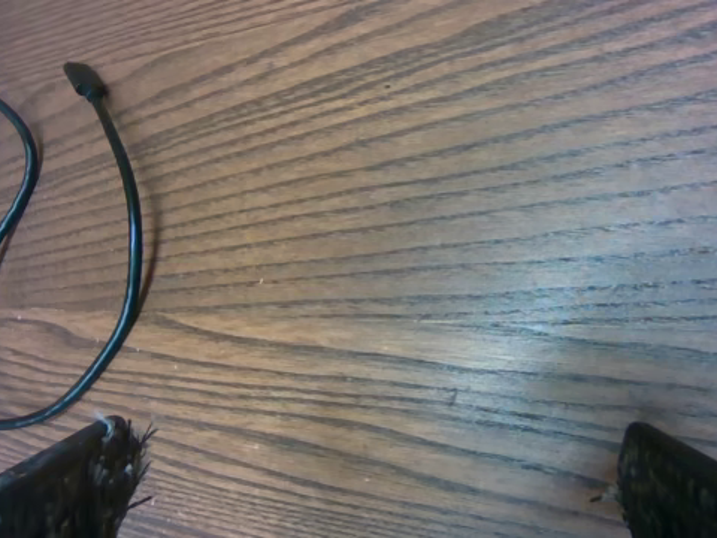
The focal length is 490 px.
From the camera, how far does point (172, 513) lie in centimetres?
17.3

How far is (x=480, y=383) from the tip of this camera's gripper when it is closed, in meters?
0.052

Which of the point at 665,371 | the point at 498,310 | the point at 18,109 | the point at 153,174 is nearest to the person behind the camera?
the point at 665,371

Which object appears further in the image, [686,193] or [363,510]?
[363,510]

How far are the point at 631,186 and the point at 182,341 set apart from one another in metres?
0.162

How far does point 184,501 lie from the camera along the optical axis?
17.2cm

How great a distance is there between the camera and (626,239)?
128 mm

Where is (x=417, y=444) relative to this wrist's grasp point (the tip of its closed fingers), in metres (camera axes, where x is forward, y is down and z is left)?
(0.047, 0.017, -0.012)

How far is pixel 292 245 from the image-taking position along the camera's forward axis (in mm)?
175

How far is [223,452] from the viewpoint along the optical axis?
0.170 m

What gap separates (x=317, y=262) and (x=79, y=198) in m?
0.135

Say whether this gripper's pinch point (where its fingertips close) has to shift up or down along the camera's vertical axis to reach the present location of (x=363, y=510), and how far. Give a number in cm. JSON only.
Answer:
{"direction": "down", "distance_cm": 3.8}

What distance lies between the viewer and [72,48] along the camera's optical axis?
0.861 feet

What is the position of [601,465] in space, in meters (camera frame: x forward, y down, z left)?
(0.120, 0.050, -0.062)

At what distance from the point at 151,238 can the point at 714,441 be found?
204 millimetres

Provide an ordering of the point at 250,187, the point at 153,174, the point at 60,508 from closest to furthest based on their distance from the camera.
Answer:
the point at 60,508 → the point at 250,187 → the point at 153,174

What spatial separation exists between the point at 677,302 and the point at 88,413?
8.40 inches

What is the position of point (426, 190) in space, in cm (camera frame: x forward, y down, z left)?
(15.7, -2.6, -2.2)

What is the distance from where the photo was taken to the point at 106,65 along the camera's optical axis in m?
0.247

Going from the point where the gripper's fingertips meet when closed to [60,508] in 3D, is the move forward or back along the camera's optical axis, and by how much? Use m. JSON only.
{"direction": "back", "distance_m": 0.023}

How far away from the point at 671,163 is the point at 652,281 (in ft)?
0.110

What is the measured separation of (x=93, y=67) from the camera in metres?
0.251

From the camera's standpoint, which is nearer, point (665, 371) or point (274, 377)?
point (665, 371)

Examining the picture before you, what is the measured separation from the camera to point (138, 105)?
22.9 cm

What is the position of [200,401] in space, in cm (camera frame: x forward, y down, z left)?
(17.8, 4.8, 5.7)

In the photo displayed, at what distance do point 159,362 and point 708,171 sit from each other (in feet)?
0.634

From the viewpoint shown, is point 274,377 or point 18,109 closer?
point 274,377
